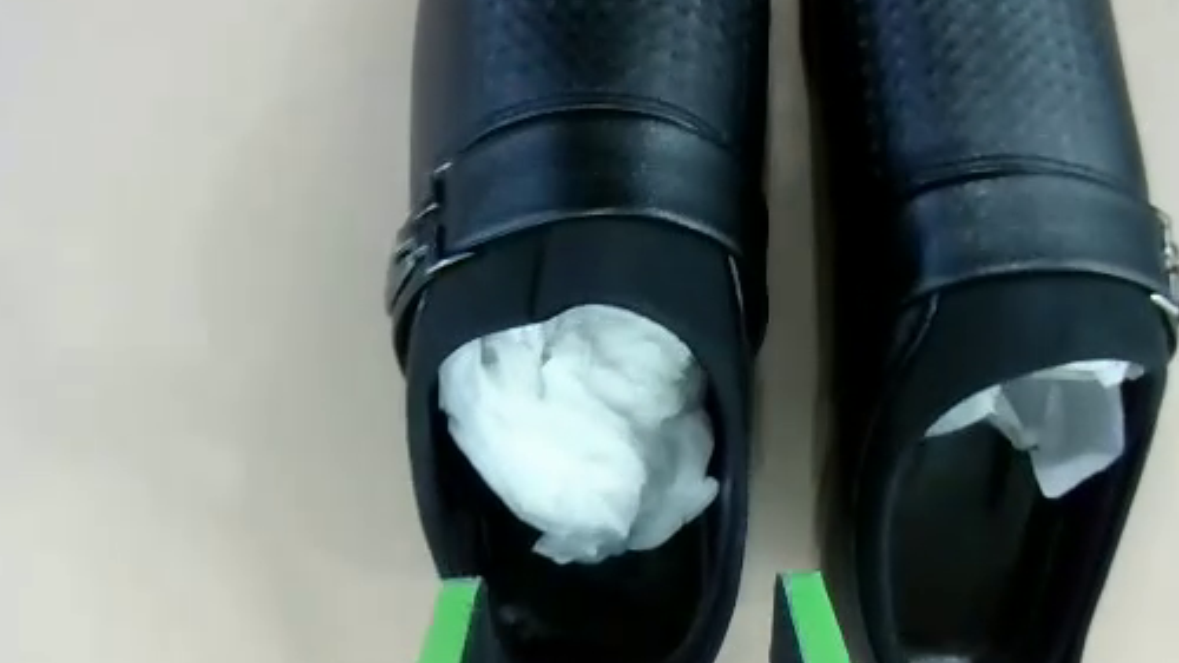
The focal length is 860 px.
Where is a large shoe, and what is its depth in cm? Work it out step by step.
Location: (593, 12)
Edge pixels: (392, 280), (765, 283)
Size in pixels = sqrt((765 - 392)^2 + (283 - 280)^2) = 373 px
Physical size ≈ 7.4 cm
Depth = focal length * physical size / size in pixels = 860 * 7.4 / 373 = 17.1 cm
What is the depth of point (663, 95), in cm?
15.4
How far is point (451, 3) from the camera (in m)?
0.171
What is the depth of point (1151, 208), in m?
0.157
